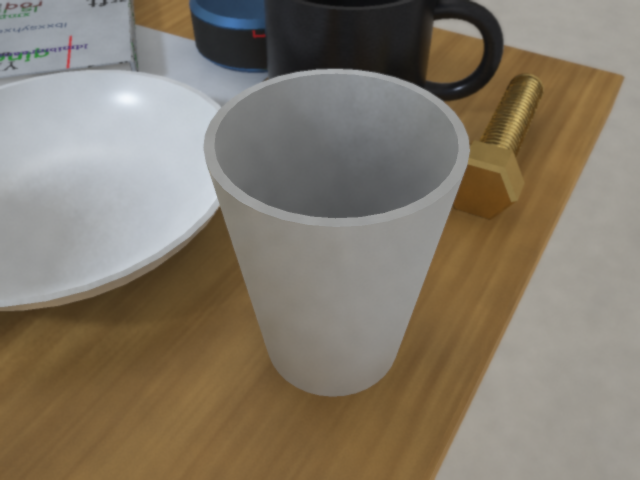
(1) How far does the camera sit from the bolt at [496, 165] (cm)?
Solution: Close to 26.1 cm.
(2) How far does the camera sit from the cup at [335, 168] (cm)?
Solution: Close to 21.2 cm.
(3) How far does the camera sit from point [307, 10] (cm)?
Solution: Close to 26.7 cm.
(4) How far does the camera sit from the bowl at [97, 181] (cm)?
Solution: Close to 29.5 cm.
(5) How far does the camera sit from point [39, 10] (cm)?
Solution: Close to 39.9 cm.
